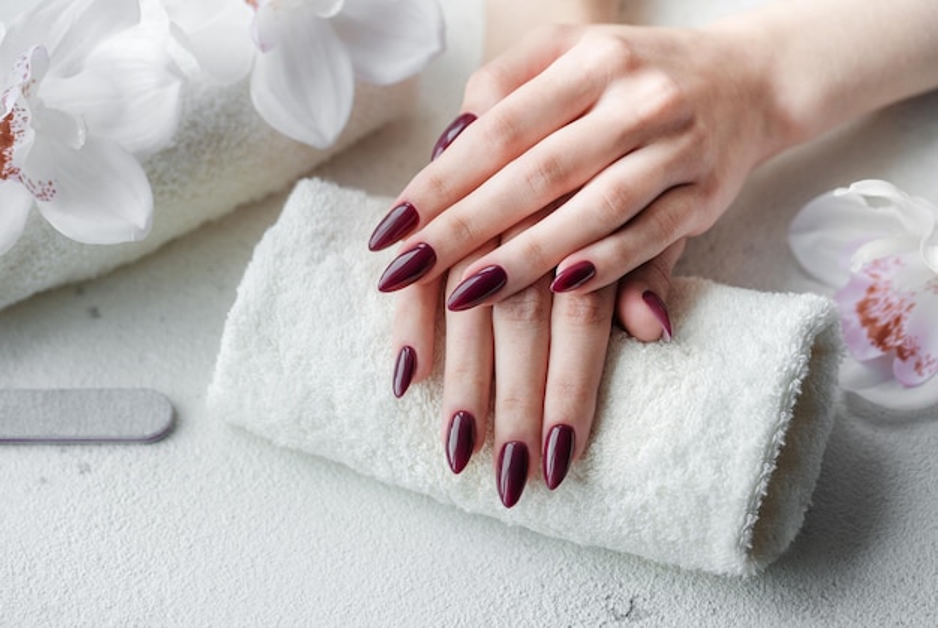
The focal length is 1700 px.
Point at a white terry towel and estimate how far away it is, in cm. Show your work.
Location: (654, 423)
Endpoints: (227, 328), (820, 463)
Size in pixels = √((820 - 227)² + (463 - 328)²) = 608 px
Physical size ≈ 25.5 cm
Distance = focal length × physical size / size in pixels = 1700 × 25.5 / 608 = 71.3 cm
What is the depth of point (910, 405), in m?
0.774
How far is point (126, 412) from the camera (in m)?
0.784
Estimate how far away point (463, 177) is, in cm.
74.4
